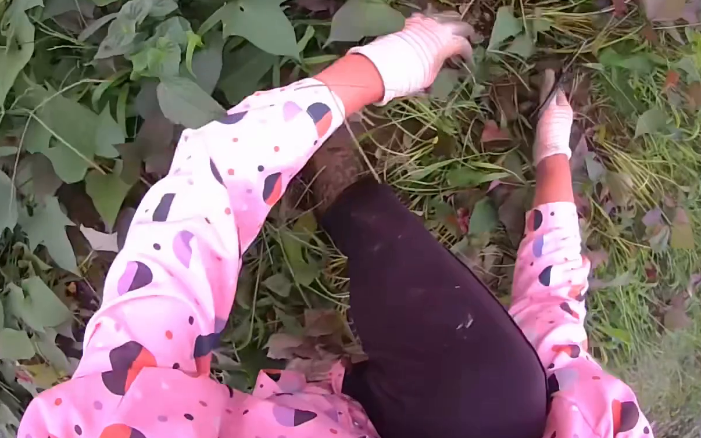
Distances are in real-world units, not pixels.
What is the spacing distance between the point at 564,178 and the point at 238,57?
44.5 centimetres

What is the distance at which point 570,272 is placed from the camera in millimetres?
379

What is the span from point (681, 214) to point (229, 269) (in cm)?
72.1

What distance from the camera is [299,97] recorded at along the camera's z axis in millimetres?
306

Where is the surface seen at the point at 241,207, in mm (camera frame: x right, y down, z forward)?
(-93, -9, 295)

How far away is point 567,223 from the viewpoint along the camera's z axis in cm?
40.1

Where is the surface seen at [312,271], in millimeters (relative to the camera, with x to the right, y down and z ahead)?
(-53, 71, 487)

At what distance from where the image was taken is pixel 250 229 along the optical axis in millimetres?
319

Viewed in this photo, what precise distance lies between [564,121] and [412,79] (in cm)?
25.2

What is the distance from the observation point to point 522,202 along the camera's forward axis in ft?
1.605

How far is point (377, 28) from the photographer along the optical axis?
1.127 feet

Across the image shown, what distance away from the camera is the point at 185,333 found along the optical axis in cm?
21.3

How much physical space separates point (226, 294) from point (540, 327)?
0.282 m

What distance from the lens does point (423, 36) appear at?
13.22 inches

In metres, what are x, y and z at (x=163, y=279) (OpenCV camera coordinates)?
(-0.126, 0.041, 0.216)

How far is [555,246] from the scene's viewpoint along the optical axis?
15.61 inches

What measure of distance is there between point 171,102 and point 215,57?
69 millimetres
